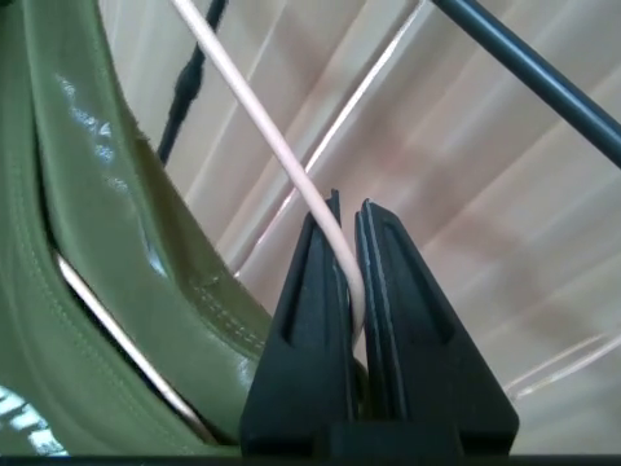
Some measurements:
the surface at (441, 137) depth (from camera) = 62.0 centimetres
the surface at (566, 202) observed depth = 56.5 centimetres
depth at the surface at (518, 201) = 60.1 centimetres
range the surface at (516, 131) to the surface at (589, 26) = 14.2 centimetres
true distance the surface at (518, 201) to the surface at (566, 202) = 6.2 centimetres
